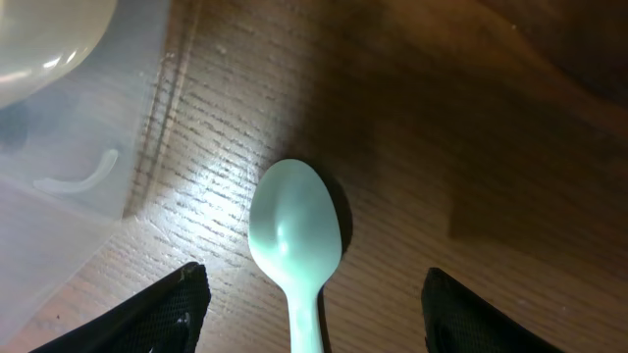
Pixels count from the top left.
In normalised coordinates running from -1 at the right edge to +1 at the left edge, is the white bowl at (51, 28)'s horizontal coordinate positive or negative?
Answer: positive
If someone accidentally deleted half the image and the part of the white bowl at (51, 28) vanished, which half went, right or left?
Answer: left
